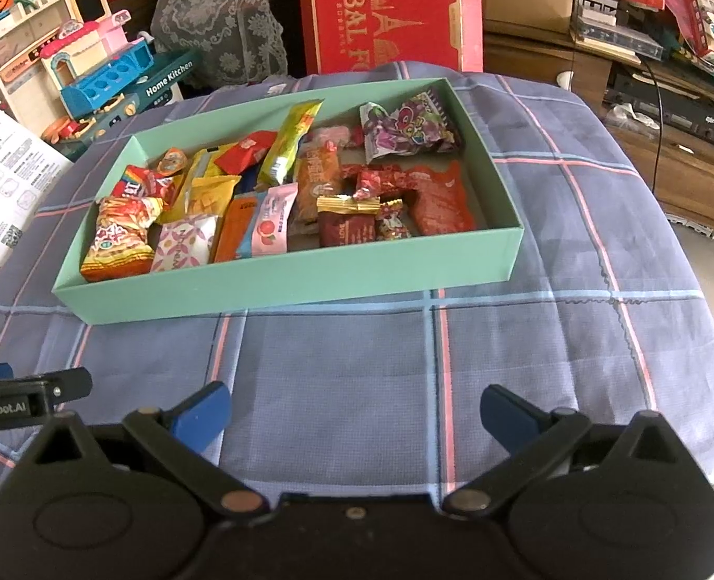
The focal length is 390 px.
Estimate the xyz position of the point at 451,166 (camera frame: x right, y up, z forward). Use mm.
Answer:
(89, 116, 346)

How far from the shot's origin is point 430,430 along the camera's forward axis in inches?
8.92

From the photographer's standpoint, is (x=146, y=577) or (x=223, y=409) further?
(x=223, y=409)

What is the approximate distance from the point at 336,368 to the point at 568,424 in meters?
0.20

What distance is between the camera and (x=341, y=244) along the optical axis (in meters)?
0.29

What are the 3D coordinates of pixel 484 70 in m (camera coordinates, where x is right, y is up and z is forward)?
(0.267, 0.462, 0.691)

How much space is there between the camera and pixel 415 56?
0.62 m

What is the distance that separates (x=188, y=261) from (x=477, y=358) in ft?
0.77

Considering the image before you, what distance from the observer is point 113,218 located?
291 mm

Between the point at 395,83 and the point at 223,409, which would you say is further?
the point at 395,83

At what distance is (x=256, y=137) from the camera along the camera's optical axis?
37.2 cm

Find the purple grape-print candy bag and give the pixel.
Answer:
[407,125]

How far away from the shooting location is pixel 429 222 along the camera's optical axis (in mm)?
303

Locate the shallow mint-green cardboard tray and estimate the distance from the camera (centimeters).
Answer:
(287, 282), 26.8 centimeters

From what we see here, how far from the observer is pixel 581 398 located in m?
0.22

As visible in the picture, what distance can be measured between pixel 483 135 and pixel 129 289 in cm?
38.0

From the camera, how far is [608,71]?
58.5 cm

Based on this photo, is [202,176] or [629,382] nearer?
[629,382]

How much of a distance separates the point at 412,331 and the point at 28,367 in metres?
0.38

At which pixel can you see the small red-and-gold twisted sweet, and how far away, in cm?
(392, 220), 30.5 cm
